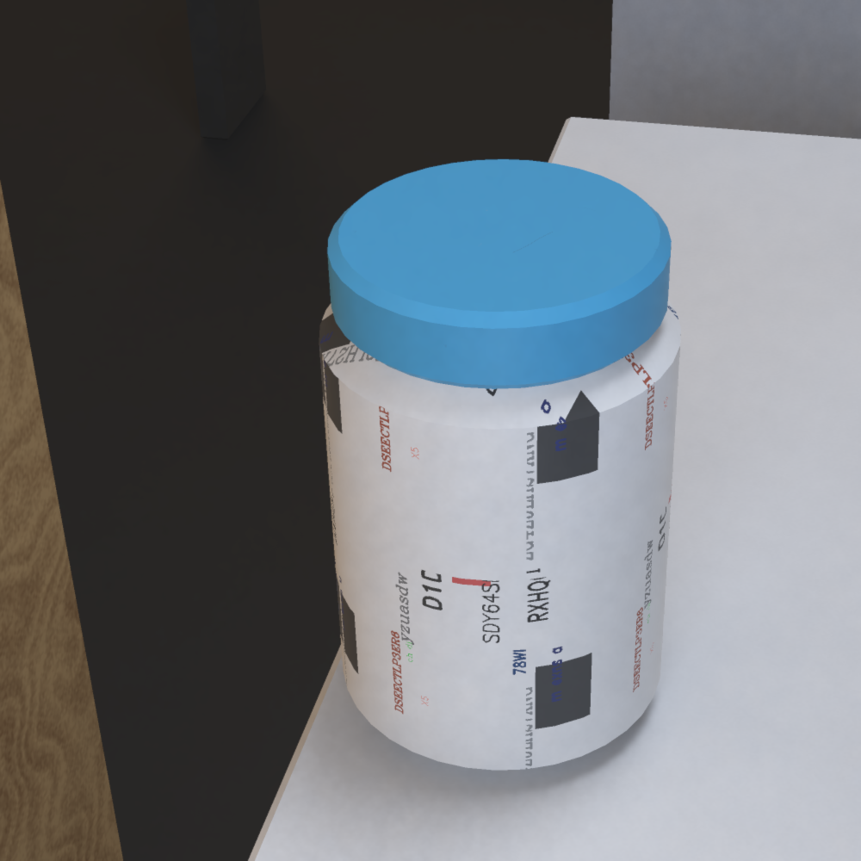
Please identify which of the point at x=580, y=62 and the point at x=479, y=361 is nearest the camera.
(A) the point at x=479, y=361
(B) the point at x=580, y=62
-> A
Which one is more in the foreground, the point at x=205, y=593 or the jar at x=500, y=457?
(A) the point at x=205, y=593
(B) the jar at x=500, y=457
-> B
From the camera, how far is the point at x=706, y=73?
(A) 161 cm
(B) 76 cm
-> B
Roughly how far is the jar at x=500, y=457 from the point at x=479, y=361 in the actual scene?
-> 2 cm
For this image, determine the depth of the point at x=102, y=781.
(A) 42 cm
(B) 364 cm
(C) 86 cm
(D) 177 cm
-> C
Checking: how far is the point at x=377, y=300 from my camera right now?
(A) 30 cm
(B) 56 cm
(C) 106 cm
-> A
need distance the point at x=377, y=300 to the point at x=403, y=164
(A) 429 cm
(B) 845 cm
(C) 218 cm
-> C
